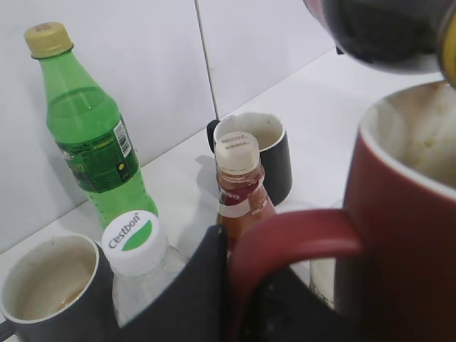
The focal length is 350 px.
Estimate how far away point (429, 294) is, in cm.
6.3
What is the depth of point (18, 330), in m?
0.258
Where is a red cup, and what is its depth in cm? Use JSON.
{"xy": [390, 238], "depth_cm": 6.8}
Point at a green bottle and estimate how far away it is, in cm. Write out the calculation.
Location: (84, 121)
Edges: (56, 140), (117, 109)
Span in pixels = √((117 − 56)² + (140 − 109)²) = 68 px
Actual span ≈ 5.7 cm
Depth = focal length × actual span ÷ span in pixels = 350 × 5.7 ÷ 68 = 29.3 cm
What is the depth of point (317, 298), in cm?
7.6
